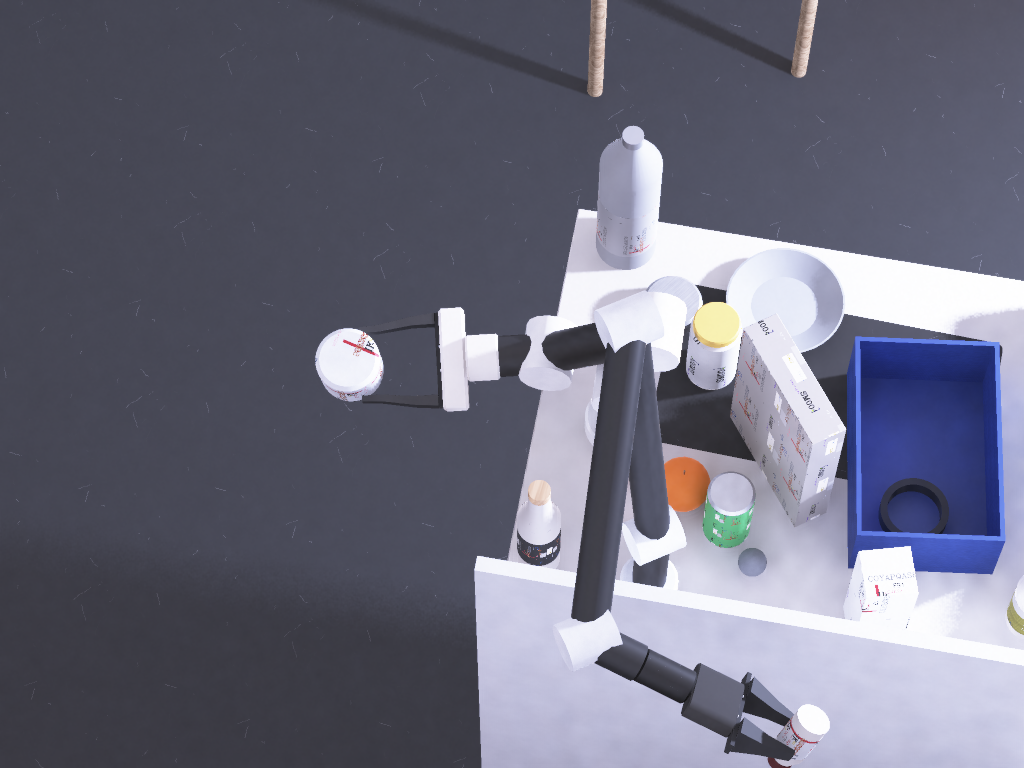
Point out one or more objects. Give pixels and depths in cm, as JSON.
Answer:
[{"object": "box", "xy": [882, 588], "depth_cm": 381.3}]

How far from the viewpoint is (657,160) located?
4.043 meters

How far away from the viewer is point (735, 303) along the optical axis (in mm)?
4205

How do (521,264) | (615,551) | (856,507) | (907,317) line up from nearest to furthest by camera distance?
1. (615,551)
2. (856,507)
3. (907,317)
4. (521,264)

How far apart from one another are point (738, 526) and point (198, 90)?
5.955 feet

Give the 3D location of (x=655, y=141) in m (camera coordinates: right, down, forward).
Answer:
(0.263, -0.444, 5.340)

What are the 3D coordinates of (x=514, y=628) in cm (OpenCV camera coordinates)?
(0.3, 32.1, 382.2)

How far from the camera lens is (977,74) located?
5401 millimetres

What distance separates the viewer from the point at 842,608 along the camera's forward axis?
401.9 centimetres

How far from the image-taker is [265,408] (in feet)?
16.758

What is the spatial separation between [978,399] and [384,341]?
135.1 centimetres

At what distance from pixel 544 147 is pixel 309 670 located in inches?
42.89

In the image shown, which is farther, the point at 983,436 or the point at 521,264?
the point at 521,264

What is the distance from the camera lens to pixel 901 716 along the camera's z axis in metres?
3.848

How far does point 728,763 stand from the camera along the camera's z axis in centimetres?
414.7

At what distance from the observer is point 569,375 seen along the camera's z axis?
4046 mm

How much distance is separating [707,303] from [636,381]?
0.573 m

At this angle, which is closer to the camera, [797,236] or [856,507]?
[856,507]
